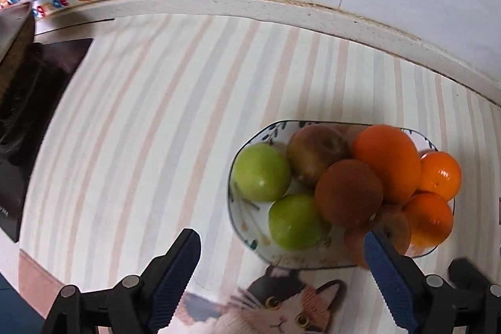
In image terms, the vertical direction the brown fruit at (348, 193) must move to reach the printed cat is down.
Carrying the patterned plate at (249, 218) to the dark orange-brown round fruit at (386, 148) means a horizontal move to the right in the frame.
In the image, the patterned plate at (249, 218) is, relative to the brown fruit at (348, 193), on the left.
The answer for where the patterned plate at (249, 218) is vertically in the image relative to the printed cat is up.
Left/right direction to push the brown fruit at (348, 193) to the printed cat: left.
The vertical direction in the picture that takes the printed cat to the dark orange-brown round fruit at (386, 148) is up.
